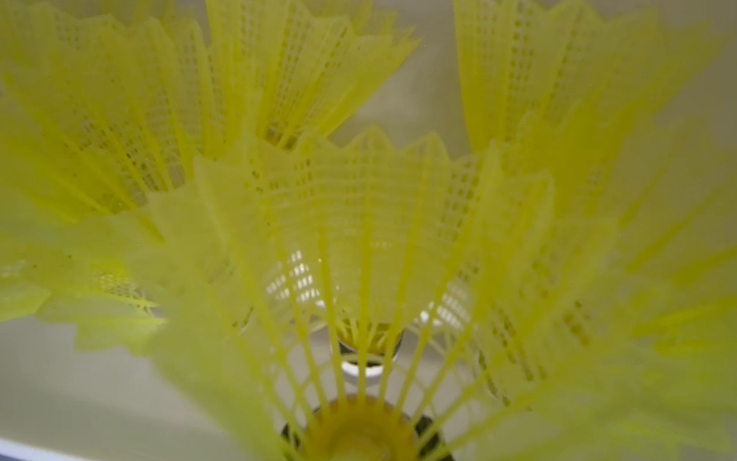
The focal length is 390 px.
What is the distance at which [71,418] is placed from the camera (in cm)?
12.4

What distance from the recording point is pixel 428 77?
130 mm

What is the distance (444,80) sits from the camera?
0.130m

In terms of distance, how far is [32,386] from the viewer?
12.7cm

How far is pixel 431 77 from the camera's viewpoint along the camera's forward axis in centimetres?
13.0

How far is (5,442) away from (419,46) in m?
0.173

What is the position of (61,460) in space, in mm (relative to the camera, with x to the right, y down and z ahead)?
(-93, 65, 115)

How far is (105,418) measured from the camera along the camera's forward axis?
0.126m

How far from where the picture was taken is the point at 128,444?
0.393 feet

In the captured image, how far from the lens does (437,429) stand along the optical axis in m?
0.090

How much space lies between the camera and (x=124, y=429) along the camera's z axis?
0.124 meters

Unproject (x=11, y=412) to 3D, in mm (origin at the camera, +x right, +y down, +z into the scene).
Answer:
(-113, 54, 120)

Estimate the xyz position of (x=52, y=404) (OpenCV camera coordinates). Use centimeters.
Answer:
(-10.5, 5.4, 12.6)

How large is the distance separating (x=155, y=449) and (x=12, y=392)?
0.170 feet
